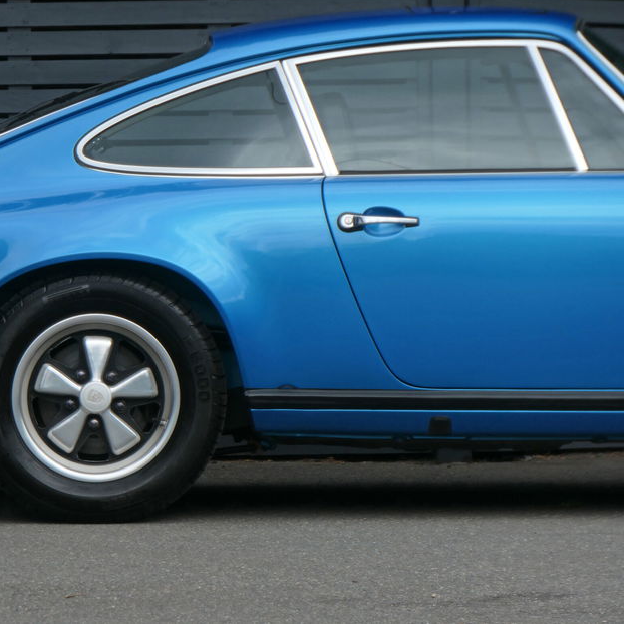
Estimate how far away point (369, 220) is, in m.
12.065
